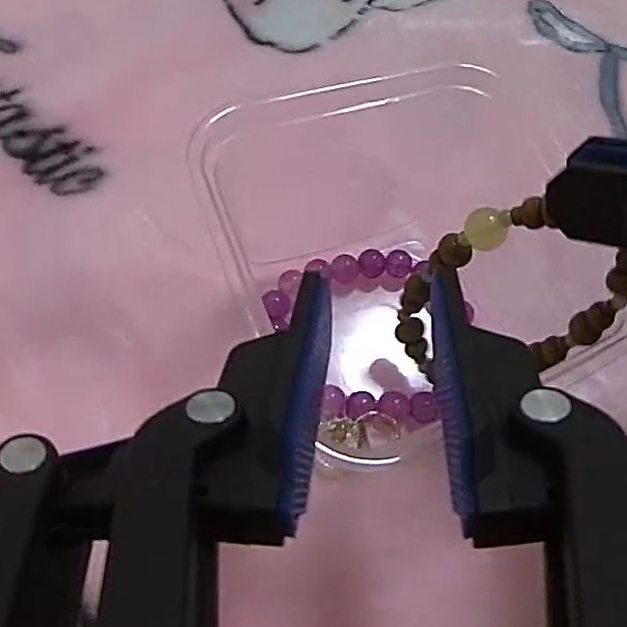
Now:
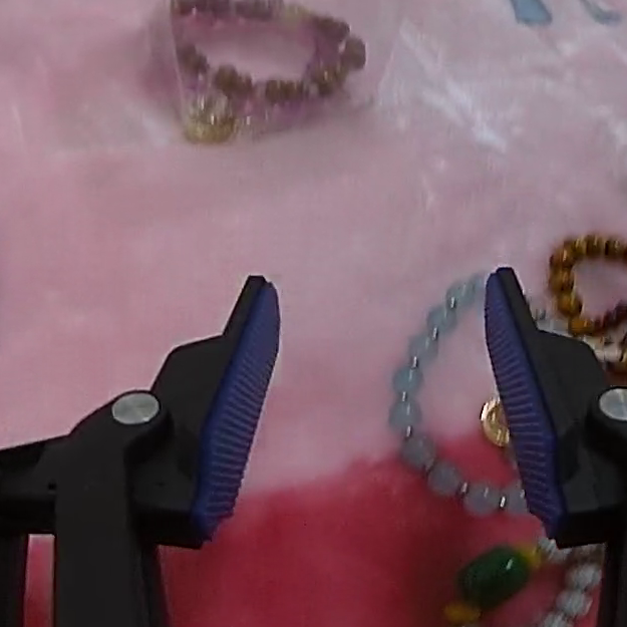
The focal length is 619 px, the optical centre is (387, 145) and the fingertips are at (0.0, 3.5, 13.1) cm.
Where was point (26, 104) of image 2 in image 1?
[115, 406]
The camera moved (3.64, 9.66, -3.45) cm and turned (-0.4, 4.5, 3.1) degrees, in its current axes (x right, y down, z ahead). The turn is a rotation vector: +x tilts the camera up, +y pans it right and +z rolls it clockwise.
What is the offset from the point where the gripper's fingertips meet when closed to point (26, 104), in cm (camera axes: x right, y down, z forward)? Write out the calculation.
Match in image 1: (115, 406)
Lens distortion: too large to triangulate
Depth ≈ 18.7 cm
Right of the camera ≈ -12.5 cm
Down from the camera ≈ -1.4 cm
Offset = (right, down, depth) − fingertips = (-12.5, -1.4, 18.7) − (0.0, 3.5, 13.1) = (-12.5, -4.9, 5.6) cm
Between the fingers? no
